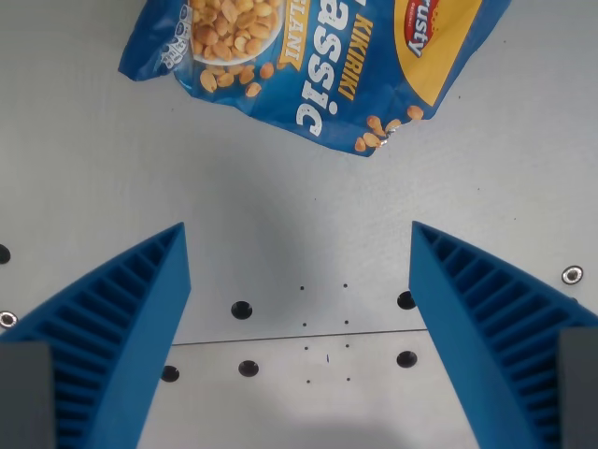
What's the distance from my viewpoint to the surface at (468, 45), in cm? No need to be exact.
Estimated at 36 centimeters.
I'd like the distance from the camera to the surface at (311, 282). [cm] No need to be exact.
Its depth is about 47 centimeters.
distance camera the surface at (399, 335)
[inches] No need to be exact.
Depth: 19 inches.
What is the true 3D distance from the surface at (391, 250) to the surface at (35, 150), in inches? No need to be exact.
Roughly 11 inches in a straight line.
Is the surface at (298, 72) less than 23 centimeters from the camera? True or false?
False
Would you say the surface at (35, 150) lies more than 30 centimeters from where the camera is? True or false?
True
